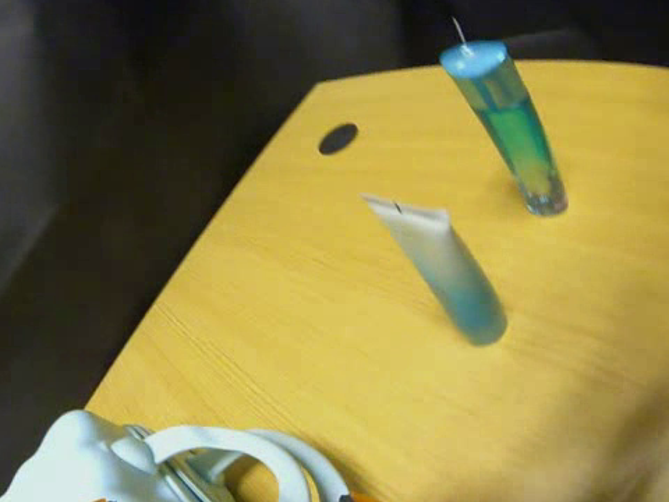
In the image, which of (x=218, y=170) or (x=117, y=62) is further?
(x=218, y=170)

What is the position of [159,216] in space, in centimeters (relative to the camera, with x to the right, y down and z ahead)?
(-20.4, -5.1, 49.5)

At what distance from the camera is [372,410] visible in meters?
0.306

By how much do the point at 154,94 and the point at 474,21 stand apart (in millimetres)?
574

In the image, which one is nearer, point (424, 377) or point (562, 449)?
point (562, 449)

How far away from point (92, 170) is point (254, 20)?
12.59 inches

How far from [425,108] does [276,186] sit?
0.220 m

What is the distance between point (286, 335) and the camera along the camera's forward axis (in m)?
0.402

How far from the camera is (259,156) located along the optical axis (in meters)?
0.594

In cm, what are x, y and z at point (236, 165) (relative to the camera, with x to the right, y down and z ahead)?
(-12.1, -12.8, 55.1)

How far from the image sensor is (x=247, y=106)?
546mm

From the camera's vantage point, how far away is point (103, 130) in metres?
0.431

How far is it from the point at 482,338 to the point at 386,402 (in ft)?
0.290

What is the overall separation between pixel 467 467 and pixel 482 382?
0.065 m

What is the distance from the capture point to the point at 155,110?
0.467 meters

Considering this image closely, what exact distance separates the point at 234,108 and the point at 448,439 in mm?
484

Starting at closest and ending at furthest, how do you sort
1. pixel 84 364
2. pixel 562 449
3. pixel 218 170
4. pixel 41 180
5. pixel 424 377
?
pixel 562 449, pixel 424 377, pixel 41 180, pixel 84 364, pixel 218 170

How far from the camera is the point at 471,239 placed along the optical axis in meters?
0.359

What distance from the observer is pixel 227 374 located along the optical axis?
0.410 metres

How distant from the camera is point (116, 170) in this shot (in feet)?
1.472

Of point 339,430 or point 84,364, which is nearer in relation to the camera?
point 339,430

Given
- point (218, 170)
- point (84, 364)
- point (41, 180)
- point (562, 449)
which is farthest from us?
point (218, 170)

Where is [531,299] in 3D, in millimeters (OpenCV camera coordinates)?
(144, 33, 296)
